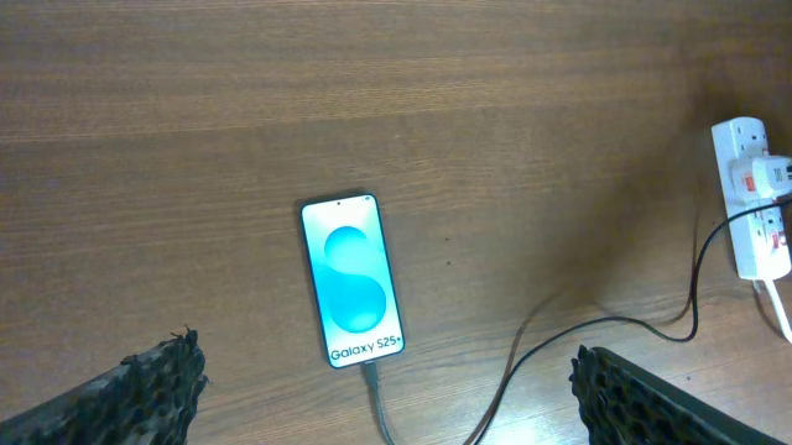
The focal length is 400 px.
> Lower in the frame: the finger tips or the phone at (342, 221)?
the finger tips
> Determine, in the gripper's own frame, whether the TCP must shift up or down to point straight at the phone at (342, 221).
down
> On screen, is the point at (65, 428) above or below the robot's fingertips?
below
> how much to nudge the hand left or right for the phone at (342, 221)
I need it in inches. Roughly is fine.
2 left
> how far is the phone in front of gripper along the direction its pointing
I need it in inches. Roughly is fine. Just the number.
11
